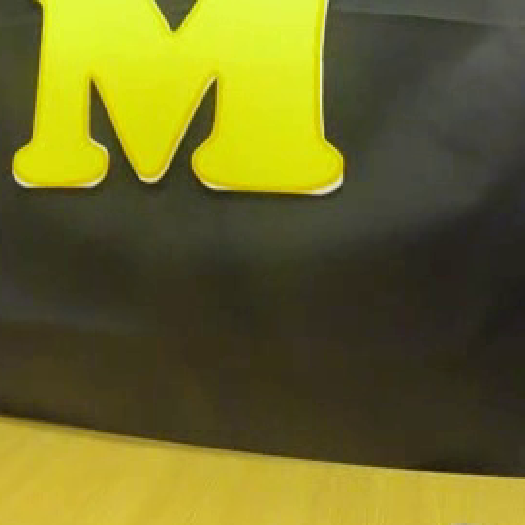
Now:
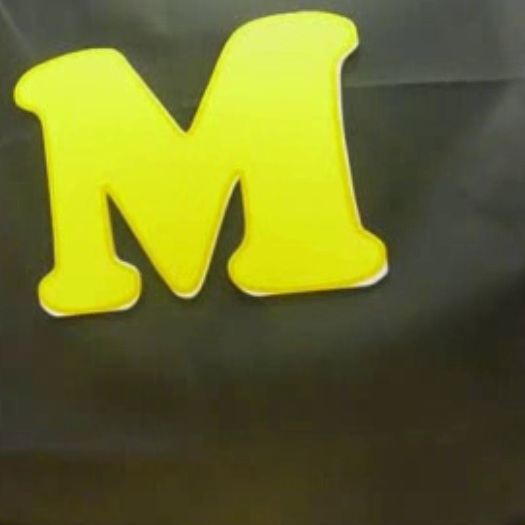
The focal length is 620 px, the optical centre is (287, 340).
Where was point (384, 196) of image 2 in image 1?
[351, 115]
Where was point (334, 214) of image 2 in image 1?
[299, 123]
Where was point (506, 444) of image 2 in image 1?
[431, 375]
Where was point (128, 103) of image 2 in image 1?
[126, 1]
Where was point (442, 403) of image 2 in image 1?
[374, 323]
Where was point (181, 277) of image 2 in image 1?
[146, 163]
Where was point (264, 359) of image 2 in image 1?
[212, 252]
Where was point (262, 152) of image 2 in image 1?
[242, 58]
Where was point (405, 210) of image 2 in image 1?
[369, 130]
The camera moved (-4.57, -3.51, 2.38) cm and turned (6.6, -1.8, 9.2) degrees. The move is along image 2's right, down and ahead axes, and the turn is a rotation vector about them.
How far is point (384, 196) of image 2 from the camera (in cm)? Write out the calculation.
In image 1: (351, 115)
Lens distortion: too large to triangulate
Estimated depth ≈ 55.3 cm
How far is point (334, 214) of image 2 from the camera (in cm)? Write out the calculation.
In image 1: (299, 123)
Lens distortion: too large to triangulate
Estimated depth ≈ 56.1 cm
